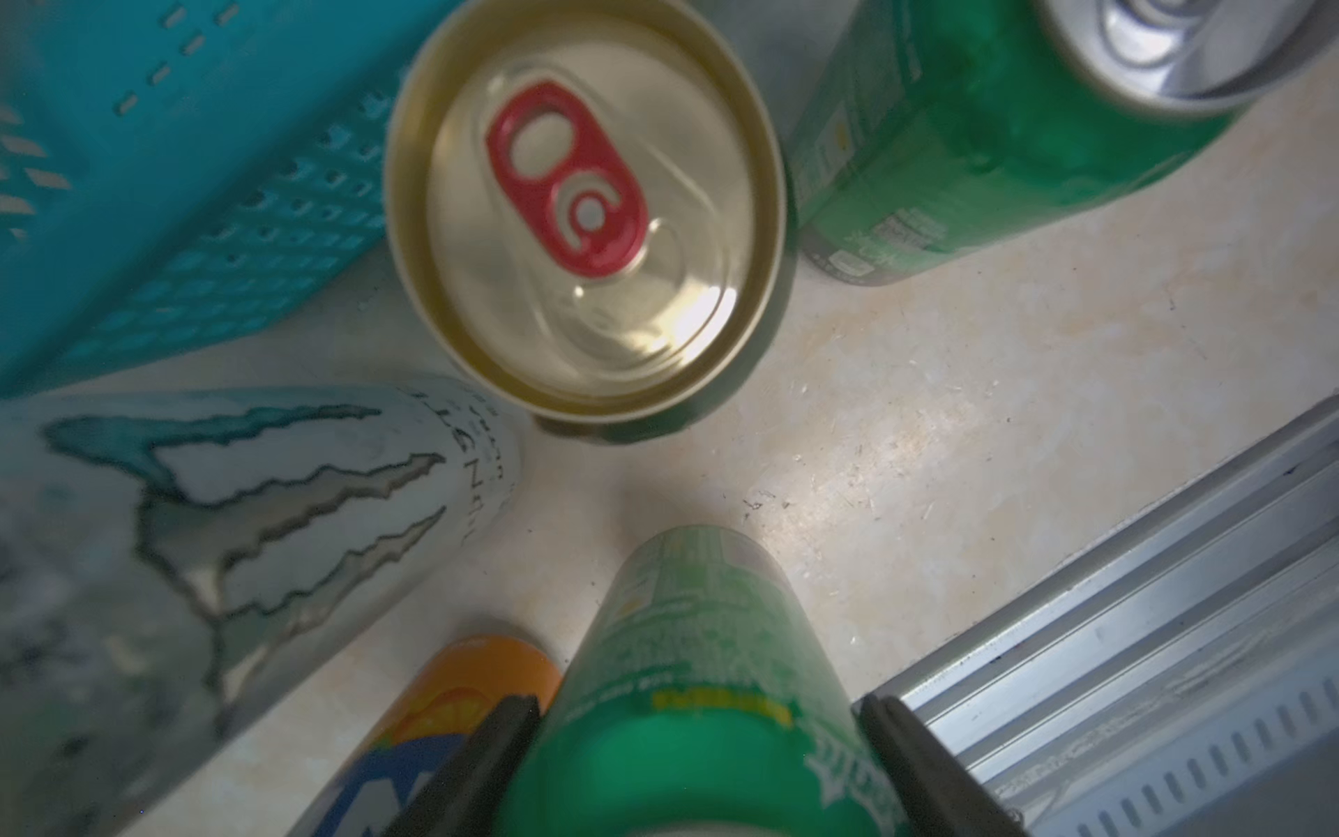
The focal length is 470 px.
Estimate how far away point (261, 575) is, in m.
0.068
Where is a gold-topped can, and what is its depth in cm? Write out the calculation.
Position in the image: (593, 219)
Opposite edges: (388, 221), (792, 221)
Apparent size = 792 − 388 = 404 px
Physical size ≈ 5.5 cm
Depth = focal length × physical size ÷ apparent size = 470 × 5.5 ÷ 404 = 6.4 cm
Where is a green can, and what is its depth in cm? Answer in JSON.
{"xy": [987, 117], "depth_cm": 7.4}
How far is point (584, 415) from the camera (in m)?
0.068
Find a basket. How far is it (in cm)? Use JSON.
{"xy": [192, 120], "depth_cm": 6.8}
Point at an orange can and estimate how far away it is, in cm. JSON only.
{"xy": [490, 667], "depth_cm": 16.8}
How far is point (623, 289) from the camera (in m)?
0.066
